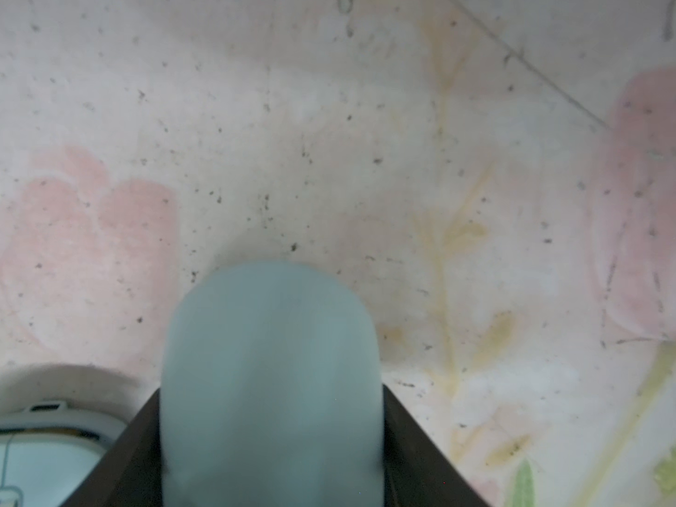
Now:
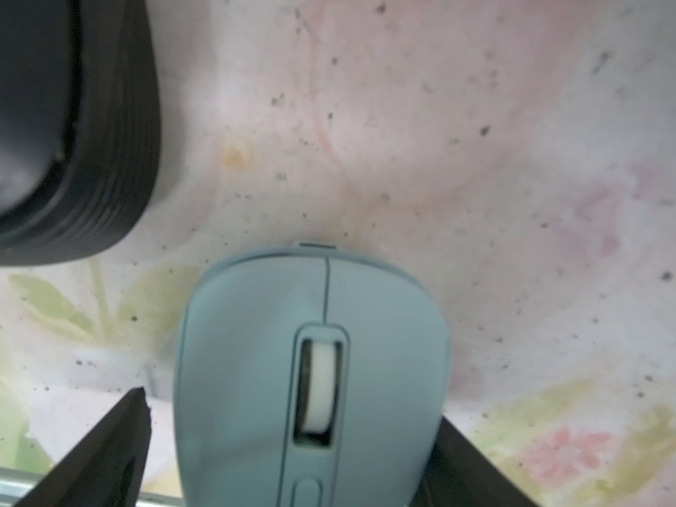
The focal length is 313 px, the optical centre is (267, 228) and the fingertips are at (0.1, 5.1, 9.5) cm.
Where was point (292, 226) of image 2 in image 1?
[31, 391]
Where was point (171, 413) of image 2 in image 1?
out of view
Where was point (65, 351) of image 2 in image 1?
out of view
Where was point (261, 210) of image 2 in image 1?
[5, 384]
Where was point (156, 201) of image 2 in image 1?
out of view
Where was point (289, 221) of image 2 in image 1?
[28, 388]
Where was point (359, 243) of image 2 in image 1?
[85, 395]
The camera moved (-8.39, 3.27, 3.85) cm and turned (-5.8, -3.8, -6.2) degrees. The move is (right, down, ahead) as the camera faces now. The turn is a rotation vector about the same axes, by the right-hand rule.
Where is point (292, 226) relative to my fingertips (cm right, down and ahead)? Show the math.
In image 1: (31, 391)
Lens distortion: small
Without the rotation = (31, 391) rotated by (5.8, 3.8, 6.2) degrees = (58, 324)
Disparity in x = 58 - 292 = -234 px
Pixels from centre = 58 - 267 = -209 px
Depth = (focal length * move right - pixels from centre * move ahead) / disparity = (313 * (-8.39) - (-209) * 3.85) / (-234) = (-2626.07 - (-804.65)) / (-234) = -1821.42 / (-234) = 7.8 cm
Right of the camera = (x - centre x) * depth / focal length = (292 - 267) * 7.8 / 313 = 0.6 cm
Down from the camera = (y - centre y) * depth / focal length = (226 - 228) * 7.8 / 313 = 0.0 cm
Offset = (right, down, depth) - fingertips = (0.6, 0.0, 7.8) - (0.1, 5.1, 9.5) = (0.5, -5.1, -1.7) cm
Between the fingers? no
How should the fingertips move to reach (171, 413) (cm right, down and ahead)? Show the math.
In image 1: out of view, so can't triangulate
Estimated depth ≈ 10.7 cm
Right of the camera ≈ -3.3 cm
Down from the camera ≈ 5.9 cm
Offset = (right, down, depth) - fingertips = (-3.3, 5.9, 10.7) - (0.1, 5.1, 9.5) = (-3.4, 0.8, 1.2) cm
Between the fingers? maybe
